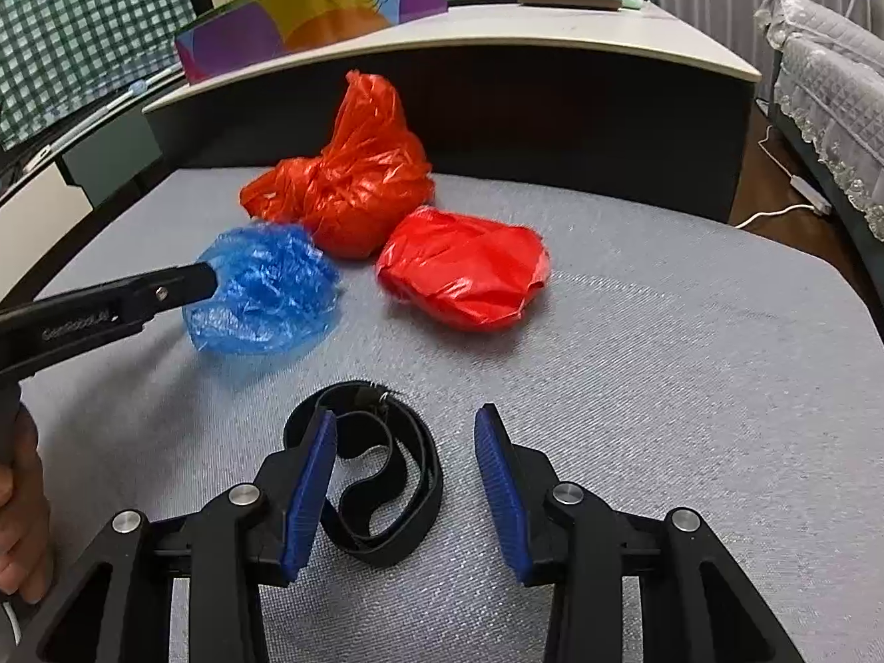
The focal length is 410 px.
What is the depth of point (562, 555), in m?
0.064
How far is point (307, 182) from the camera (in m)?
0.209
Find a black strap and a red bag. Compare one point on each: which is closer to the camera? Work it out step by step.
Black strap: pixel (372, 418), depth ~ 13.0 cm
Red bag: pixel (472, 271), depth ~ 16.1 cm
Compare the depths: 13.0 < 16.1
Closer: black strap
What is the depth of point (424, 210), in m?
0.203
